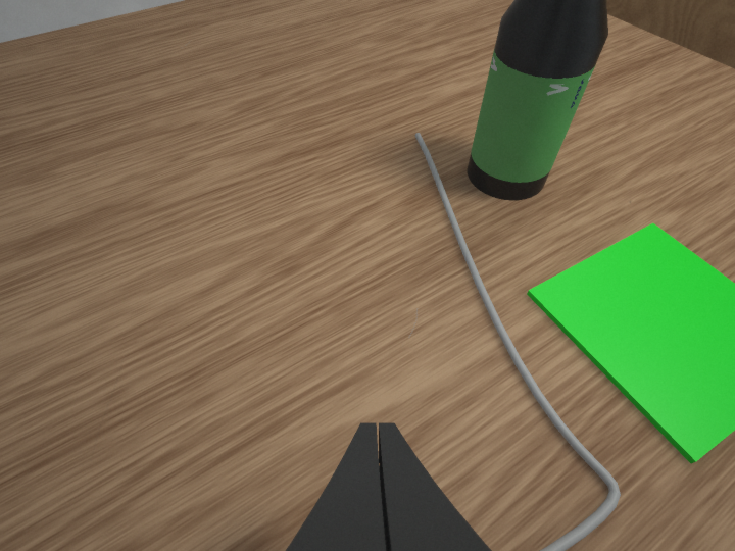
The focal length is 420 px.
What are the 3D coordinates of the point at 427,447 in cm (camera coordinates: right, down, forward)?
(2.6, 7.3, 18.0)

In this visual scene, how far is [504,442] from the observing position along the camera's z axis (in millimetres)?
181

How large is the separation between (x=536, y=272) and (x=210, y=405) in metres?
0.182

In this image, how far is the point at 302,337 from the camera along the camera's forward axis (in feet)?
0.697

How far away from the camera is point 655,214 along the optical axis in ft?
0.861

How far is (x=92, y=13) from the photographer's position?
510 mm

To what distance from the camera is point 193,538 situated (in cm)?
16.1

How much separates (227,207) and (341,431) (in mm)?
160

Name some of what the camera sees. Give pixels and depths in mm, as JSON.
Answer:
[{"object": "tile", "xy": [654, 333], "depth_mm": 208}, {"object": "bottle", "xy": [534, 92], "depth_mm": 214}]

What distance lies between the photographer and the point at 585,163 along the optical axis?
0.292 meters

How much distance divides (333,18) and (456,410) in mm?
414

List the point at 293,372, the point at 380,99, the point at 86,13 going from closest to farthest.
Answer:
the point at 293,372
the point at 380,99
the point at 86,13

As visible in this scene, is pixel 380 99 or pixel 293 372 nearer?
pixel 293 372

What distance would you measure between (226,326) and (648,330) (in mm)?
212

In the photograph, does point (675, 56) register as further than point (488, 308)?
Yes

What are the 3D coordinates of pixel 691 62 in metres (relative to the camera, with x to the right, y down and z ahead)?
(0.288, -0.189, 0.375)

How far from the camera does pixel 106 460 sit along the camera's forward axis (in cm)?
17.8

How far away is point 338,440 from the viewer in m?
0.182
